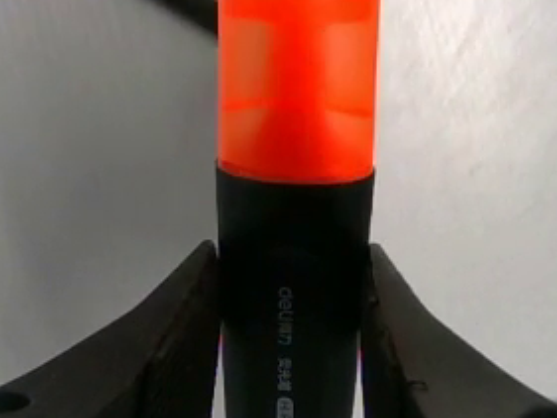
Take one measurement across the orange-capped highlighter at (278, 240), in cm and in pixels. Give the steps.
Actual size: about 2.5 cm
Endpoints: (221, 239), (368, 243)
Apparent size = sqrt((368 - 221)^2 + (243 - 239)^2) = 147 px
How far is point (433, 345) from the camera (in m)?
0.095
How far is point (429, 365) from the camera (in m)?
0.088
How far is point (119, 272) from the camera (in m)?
0.259
